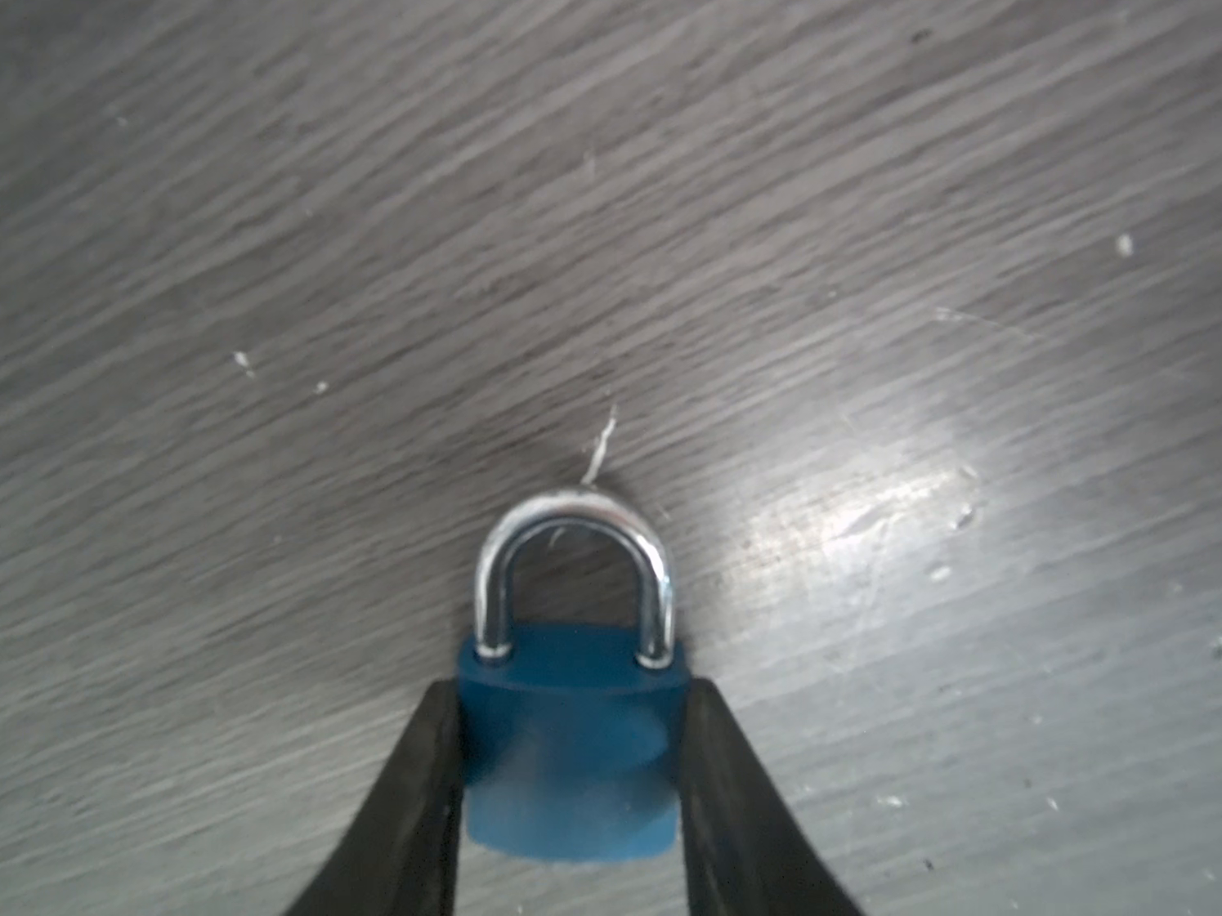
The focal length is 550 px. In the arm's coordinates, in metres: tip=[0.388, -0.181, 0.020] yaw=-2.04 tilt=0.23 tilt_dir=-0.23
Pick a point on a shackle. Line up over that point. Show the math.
Shackle: pixel (571, 505)
Spot straight below the gripper: (562, 720)
Offset right in the picture: about 0.002 m
Offset up in the picture: about 0.037 m
Picture right, in the arm's axes = (cos(yaw), sin(yaw)) = (cos(-2.04), sin(-2.04)) = (-0.452, -0.892)
Picture up, in the arm's axes = (-sin(yaw), cos(yaw)) = (0.892, -0.452)
Move = offset right * picture right + offset up * picture up = 0.002 * (-0.452, -0.892) + 0.037 * (0.892, -0.452) = (0.032, -0.019) m
Goal = tip + move = (0.388, -0.181) + (0.032, -0.019) = (0.420, -0.200) m
Distance to move = sqrt(0.032^2 + (-0.019)^2) = 0.037 m
Lined up before the move (within 0.02 m)? 0.037 >= 0.02, so no
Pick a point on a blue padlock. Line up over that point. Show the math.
Blue padlock: pixel (571, 693)
Spot straight below the gripper: (562, 720)
Offset right in the picture: about 0.002 m
Offset up in the picture: about 0.013 m
Picture right, in the arm's axes = (cos(yaw), sin(yaw)) = (cos(-2.04), sin(-2.04)) = (-0.452, -0.892)
Picture up, in the arm's axes = (-sin(yaw), cos(yaw)) = (0.892, -0.452)
Move = offset right * picture right + offset up * picture up = 0.002 * (-0.452, -0.892) + 0.013 * (0.892, -0.452) = (0.011, -0.008) m
Goal = tip + move = (0.388, -0.181) + (0.011, -0.008) = (0.399, -0.189) m
Distance to move = sqrt(0.011^2 + (-0.008)^2) = 0.014 m
Lined up before the move (within 0.02 m)? 0.014 < 0.02, so yes
